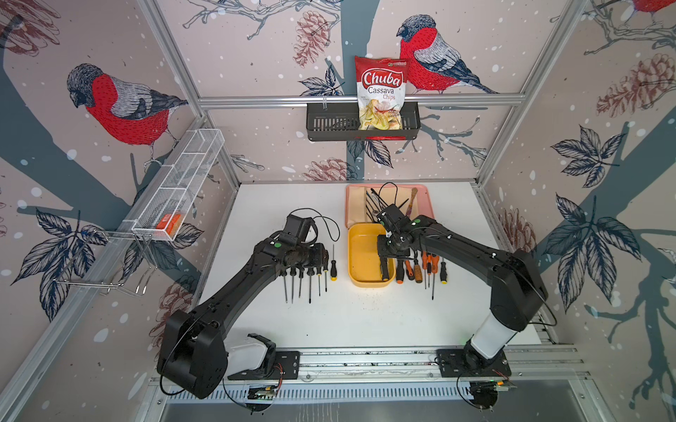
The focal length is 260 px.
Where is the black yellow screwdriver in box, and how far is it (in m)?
(319, 269), 0.936 m
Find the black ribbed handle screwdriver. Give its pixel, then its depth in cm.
(301, 275), 92.1 cm
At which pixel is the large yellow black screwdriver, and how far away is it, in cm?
(326, 267), 94.3 cm
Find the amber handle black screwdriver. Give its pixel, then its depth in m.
(418, 276), 0.905 m
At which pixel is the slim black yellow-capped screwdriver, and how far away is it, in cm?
(334, 278), 90.7 cm
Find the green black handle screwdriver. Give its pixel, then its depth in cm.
(310, 273), 91.7 cm
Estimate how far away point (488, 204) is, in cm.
120.5
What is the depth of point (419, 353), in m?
0.78
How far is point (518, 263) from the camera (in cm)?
49.2
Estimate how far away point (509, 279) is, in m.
0.45
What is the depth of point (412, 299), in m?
0.87
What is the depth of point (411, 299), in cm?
87.4
